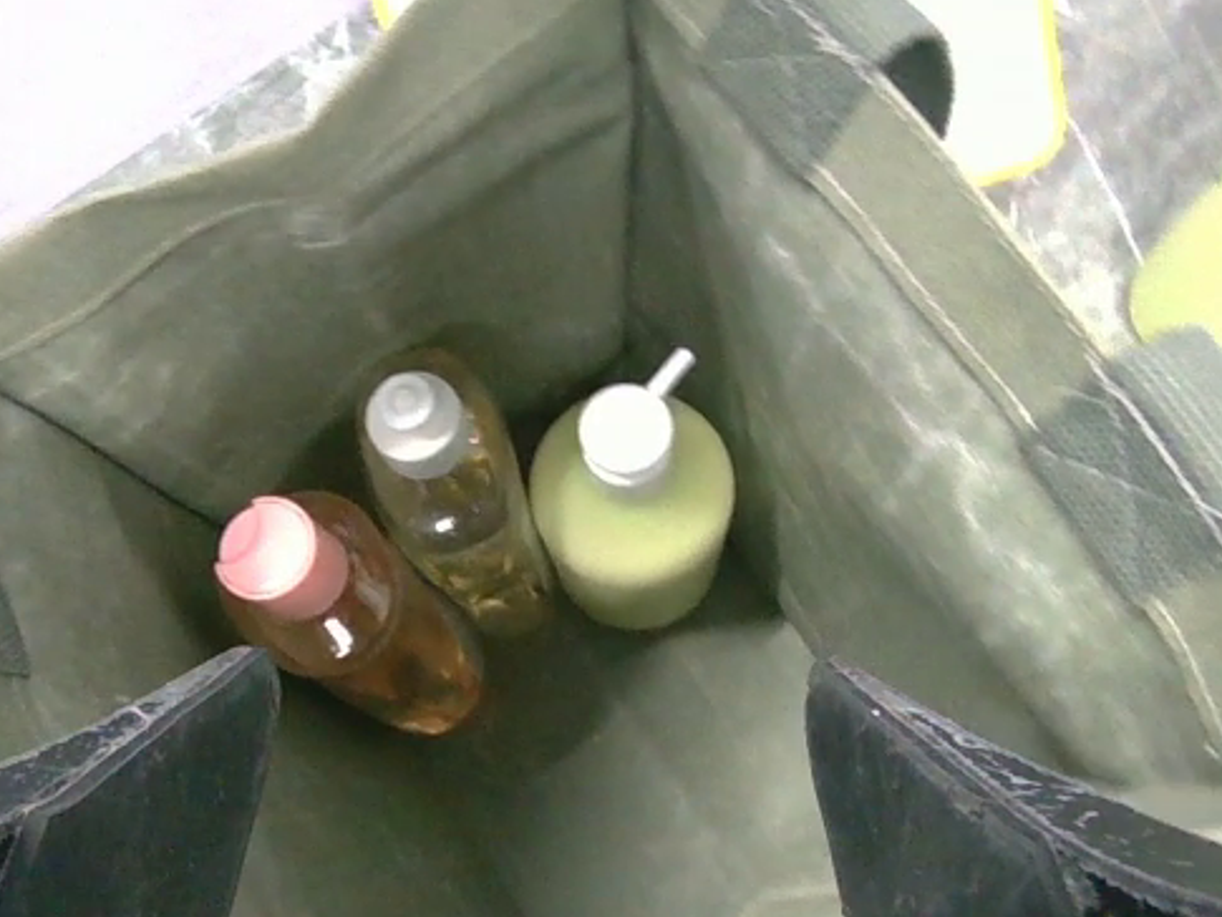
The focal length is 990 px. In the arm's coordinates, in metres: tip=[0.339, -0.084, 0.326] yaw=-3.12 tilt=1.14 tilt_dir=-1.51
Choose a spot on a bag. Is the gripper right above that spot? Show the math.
Bag: pixel (613, 154)
Where the gripper would land: (624, 776)
Error right in the image ≈ 0.007 m
Error up in the image ≈ 0.179 m
Image right, in the arm's axes = (cos(yaw), sin(yaw)) = (cos(-3.12), sin(-3.12)) = (-1.000, -0.022)
Image up, in the arm's axes = (-sin(yaw), cos(yaw)) = (0.022, -1.000)
Move = error right · image right + error up · image up = 0.007 · (-1.000, -0.022) + 0.179 · (0.022, -1.000) = (-0.003, -0.179) m
Target = tip + move = (0.339, -0.084) + (-0.003, -0.179) = (0.336, -0.263) m
Distance to move = √((-0.003)² + (-0.179)²) = 0.179 m
Lined up (within 0.02 m)? 0.179 ≥ 0.02, so no
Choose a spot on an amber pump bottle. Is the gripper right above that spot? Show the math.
Amber pump bottle: pixel (434, 442)
Where the gripper would land: (624, 776)
Error right in the image ≈ -0.051 m
Error up in the image ≈ 0.093 m
Image right, in the arm's axes = (cos(yaw), sin(yaw)) = (cos(-3.12), sin(-3.12)) = (-1.000, -0.022)
Image up, in the arm's axes = (-sin(yaw), cos(yaw)) = (0.022, -1.000)
Move = error right · image right + error up · image up = -0.051 · (-1.000, -0.022) + 0.093 · (0.022, -1.000) = (0.053, -0.092) m
Target = tip + move = (0.339, -0.084) + (0.053, -0.092) = (0.392, -0.176) m
Distance to move = √(0.053² + (-0.092)²) = 0.106 m
Lined up (within 0.02 m)? 0.106 ≥ 0.02, so no
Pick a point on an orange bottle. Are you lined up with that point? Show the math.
Orange bottle: pixel (316, 588)
Where the gripper would land: (624, 776)
Error right in the image ≈ -0.082 m
Error up in the image ≈ 0.045 m
Image right, in the arm's axes = (cos(yaw), sin(yaw)) = (cos(-3.12), sin(-3.12)) = (-1.000, -0.022)
Image up, in the arm's axes = (-sin(yaw), cos(yaw)) = (0.022, -1.000)
Move = error right · image right + error up · image up = -0.082 · (-1.000, -0.022) + 0.045 · (0.022, -1.000) = (0.083, -0.043) m
Target = tip + move = (0.339, -0.084) + (0.083, -0.043) = (0.422, -0.127) m
Distance to move = √(0.083² + (-0.043)²) = 0.093 m
Lined up (within 0.02 m)? 0.093 ≥ 0.02, so no
